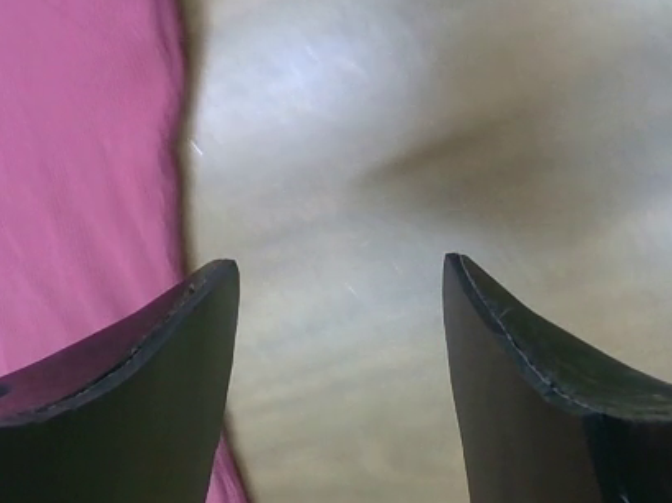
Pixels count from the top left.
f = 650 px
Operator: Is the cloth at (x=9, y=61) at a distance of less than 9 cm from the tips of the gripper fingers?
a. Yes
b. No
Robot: b
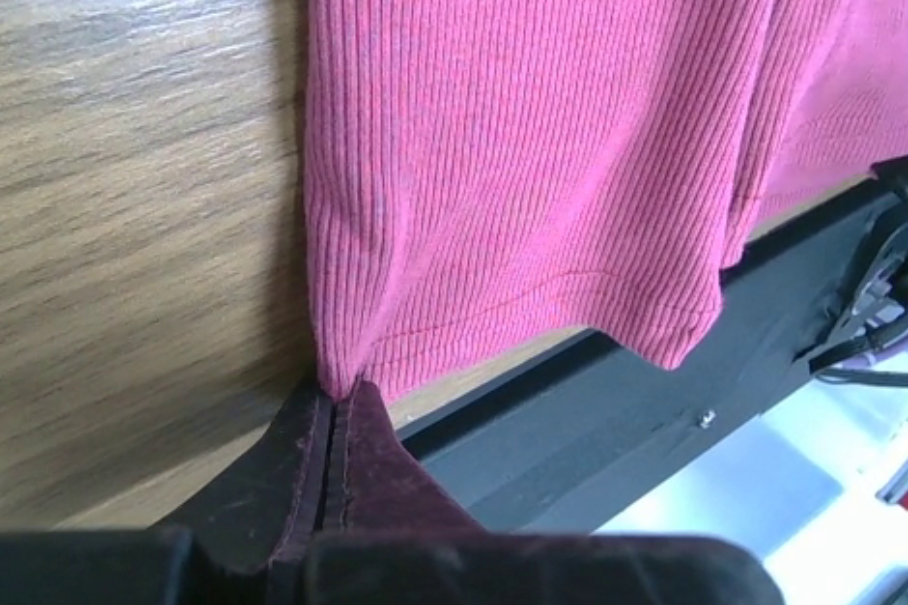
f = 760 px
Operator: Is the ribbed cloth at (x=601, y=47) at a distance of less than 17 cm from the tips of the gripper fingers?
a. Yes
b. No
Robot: a
